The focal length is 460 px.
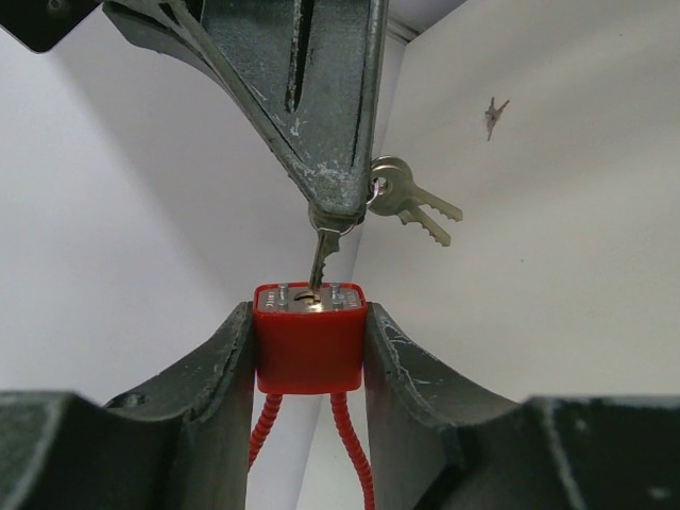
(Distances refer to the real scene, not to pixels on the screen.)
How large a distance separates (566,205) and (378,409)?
0.436m

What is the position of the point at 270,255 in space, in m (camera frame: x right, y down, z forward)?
(-0.117, 0.001, 0.763)

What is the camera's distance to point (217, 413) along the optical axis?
0.239 ft

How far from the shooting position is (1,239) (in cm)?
59.3

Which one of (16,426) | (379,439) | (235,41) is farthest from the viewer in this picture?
(235,41)

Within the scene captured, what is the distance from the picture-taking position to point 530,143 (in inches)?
21.10

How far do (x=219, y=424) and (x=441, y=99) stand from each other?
0.730 metres

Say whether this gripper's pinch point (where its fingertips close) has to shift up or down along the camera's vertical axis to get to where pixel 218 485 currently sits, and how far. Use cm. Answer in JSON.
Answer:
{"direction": "down", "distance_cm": 2.0}

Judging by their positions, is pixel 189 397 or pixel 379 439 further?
pixel 379 439

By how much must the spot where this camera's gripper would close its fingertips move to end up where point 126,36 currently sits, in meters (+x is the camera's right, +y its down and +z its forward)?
(-0.074, -0.103, 0.023)

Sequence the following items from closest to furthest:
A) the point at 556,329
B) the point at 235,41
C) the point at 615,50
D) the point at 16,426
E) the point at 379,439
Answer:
the point at 16,426, the point at 379,439, the point at 235,41, the point at 556,329, the point at 615,50

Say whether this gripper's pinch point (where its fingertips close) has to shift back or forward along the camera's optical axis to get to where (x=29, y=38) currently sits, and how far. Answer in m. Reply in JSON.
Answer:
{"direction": "forward", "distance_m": 0.029}

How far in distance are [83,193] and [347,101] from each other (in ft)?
2.073

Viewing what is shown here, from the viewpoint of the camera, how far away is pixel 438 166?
687 millimetres

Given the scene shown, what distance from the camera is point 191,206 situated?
70.6cm

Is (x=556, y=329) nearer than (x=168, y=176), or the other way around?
(x=556, y=329)

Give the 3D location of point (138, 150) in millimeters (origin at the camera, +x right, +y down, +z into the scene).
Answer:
(-304, -158, 674)

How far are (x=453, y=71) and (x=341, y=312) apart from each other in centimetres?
68.7

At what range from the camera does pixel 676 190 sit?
382 mm

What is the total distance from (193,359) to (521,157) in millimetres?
527

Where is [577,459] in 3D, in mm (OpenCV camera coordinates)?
(17, 15, 33)

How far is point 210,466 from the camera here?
0.228 feet

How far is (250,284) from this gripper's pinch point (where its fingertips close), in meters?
0.613

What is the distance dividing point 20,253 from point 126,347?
0.636 feet

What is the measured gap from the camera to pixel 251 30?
5.24 inches

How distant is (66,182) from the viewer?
24.79 inches

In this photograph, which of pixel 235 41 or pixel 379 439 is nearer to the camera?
pixel 379 439
